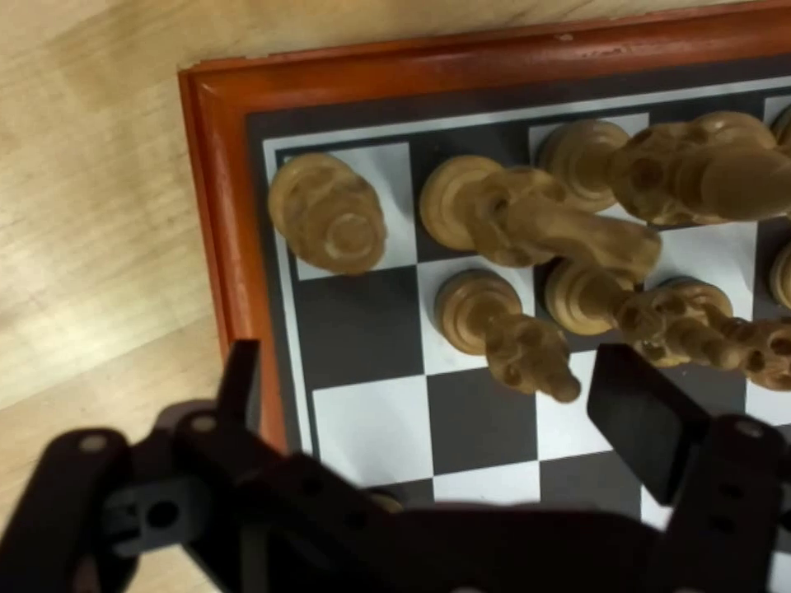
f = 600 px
Operator: How wide do my fingers need to spread to hold the dark square @ (483, 414)?
a: 1.5 inches
b: 0.7 inches
Robot: a
Operator: Estimate depth: the dark square @ (483, 414).
a: 4.7 inches
b: 8.7 inches
c: 30.0 inches
d: 16.1 inches
Robot: b
